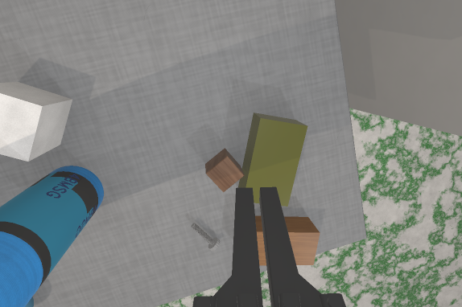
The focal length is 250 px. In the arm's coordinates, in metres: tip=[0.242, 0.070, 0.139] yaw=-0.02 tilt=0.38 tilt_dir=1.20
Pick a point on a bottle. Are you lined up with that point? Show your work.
Bottle: pixel (32, 237)
Where the gripper would land: (228, 132)
Offset right in the picture ≈ -0.138 m
Offset up in the picture ≈ -0.038 m
Picture right, in the arm's axes = (cos(yaw), sin(yaw)) = (cos(-0.02), sin(-0.02)) = (1.000, -0.020)
Picture up, in the arm's axes = (-sin(yaw), cos(yaw)) = (0.020, 1.000)
Move = offset right × picture right + offset up × picture up = -0.138 × (1.000, -0.020) + (-0.038) × (0.020, 1.000) = (-0.139, -0.035) m
Target = tip + move = (0.242, 0.070) + (-0.139, -0.035) = (0.103, 0.035) m
Length of the move = √((-0.139)² + (-0.035)²) = 0.143 m
Lined up (within 0.02 m)? 0.143 ≥ 0.02, so no
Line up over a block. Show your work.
Block: pixel (273, 155)
Where the gripper would land: (228, 132)
Offset right in the picture ≈ 0.041 m
Offset up in the picture ≈ -0.018 m
Picture right, in the arm's axes = (cos(yaw), sin(yaw)) = (cos(-0.02), sin(-0.02)) = (1.000, -0.020)
Picture up, in the arm's axes = (-sin(yaw), cos(yaw)) = (0.020, 1.000)
Move = offset right × picture right + offset up × picture up = 0.041 × (1.000, -0.020) + (-0.018) × (0.020, 1.000) = (0.041, -0.019) m
Target = tip + move = (0.242, 0.070) + (0.041, -0.019) = (0.283, 0.051) m
Length of the move = √(0.041² + (-0.019)²) = 0.045 m
Lined up to begin with (within 0.02 m)? 0.045 ≥ 0.02, so no
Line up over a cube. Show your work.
Cube: pixel (224, 169)
Where the gripper would land: (228, 132)
Offset right in the picture ≈ -0.007 m
Offset up in the picture ≈ -0.031 m
Picture right, in the arm's axes = (cos(yaw), sin(yaw)) = (cos(-0.02), sin(-0.02)) = (1.000, -0.020)
Picture up, in the arm's axes = (-sin(yaw), cos(yaw)) = (0.020, 1.000)
Move = offset right × picture right + offset up × picture up = -0.007 × (1.000, -0.020) + (-0.031) × (0.020, 1.000) = (-0.008, -0.031) m
Target = tip + move = (0.242, 0.070) + (-0.008, -0.031) = (0.234, 0.039) m
Length of the move = √((-0.008)² + (-0.031)²) = 0.032 m
Lined up to begin with (within 0.02 m)? 0.032 ≥ 0.02, so no
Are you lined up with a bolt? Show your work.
Bolt: pixel (207, 237)
Where the gripper would land: (228, 132)
Offset right in the picture ≈ -0.028 m
Offset up in the picture ≈ -0.118 m
Picture right, in the arm's axes = (cos(yaw), sin(yaw)) = (cos(-0.02), sin(-0.02)) = (1.000, -0.020)
Picture up, in the arm's axes = (-sin(yaw), cos(yaw)) = (0.020, 1.000)
Move = offset right × picture right + offset up × picture up = -0.028 × (1.000, -0.020) + (-0.118) × (0.020, 1.000) = (-0.030, -0.117) m
Target = tip + move = (0.242, 0.070) + (-0.030, -0.117) = (0.212, -0.047) m
Length of the move = √((-0.030)² + (-0.117)²) = 0.121 m
Lined up (within 0.02 m)? 0.121 ≥ 0.02, so no
